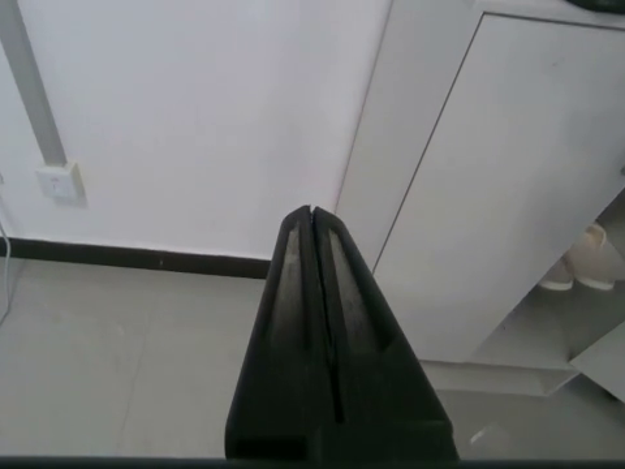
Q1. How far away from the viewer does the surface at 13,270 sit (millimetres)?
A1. Around 790 mm.

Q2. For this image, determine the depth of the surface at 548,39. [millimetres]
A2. The camera is 333 mm from the surface at 548,39.

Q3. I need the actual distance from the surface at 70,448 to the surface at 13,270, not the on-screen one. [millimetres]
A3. Approximately 384 mm.

